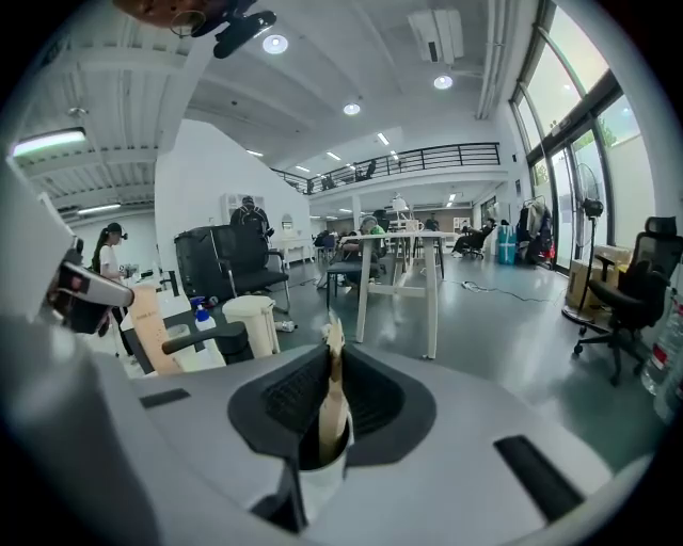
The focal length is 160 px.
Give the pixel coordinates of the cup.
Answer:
(319, 478)

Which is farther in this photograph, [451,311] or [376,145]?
[376,145]

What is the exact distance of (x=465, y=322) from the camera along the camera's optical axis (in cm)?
110.3

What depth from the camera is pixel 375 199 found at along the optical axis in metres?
6.085

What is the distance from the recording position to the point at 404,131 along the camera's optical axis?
4353 mm

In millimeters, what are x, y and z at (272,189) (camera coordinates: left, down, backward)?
(1771, -2071, -3790)

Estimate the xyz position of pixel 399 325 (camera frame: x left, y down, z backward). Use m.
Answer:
(-0.482, 0.469, -1.228)

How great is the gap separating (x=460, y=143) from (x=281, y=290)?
21.278 feet

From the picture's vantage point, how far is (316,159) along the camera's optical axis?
629.5 cm

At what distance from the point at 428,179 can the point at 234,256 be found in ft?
17.866

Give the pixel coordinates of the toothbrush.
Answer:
(334, 388)

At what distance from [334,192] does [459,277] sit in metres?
5.456

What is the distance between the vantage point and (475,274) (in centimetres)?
224.6

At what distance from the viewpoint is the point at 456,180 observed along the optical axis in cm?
386.1

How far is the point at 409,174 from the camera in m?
4.496

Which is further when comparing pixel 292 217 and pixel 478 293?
pixel 292 217

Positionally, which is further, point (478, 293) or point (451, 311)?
point (478, 293)

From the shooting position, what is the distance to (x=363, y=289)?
97.2cm

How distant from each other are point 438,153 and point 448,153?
342 millimetres
